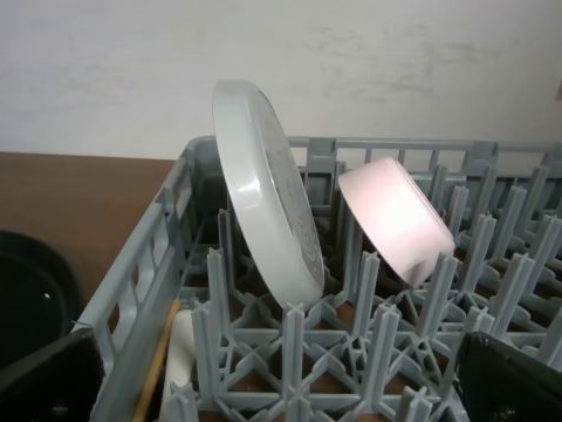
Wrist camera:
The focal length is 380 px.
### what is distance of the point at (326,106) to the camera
I'd estimate 58.2 cm.

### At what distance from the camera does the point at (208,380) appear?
About 24.0 cm.

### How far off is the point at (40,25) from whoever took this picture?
Roughly 55.7 cm from the viewpoint.

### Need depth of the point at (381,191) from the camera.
The camera is 31.5 cm from the point at (381,191).

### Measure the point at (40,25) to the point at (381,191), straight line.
I get 56.5 cm.

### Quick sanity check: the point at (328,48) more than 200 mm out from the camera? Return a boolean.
true

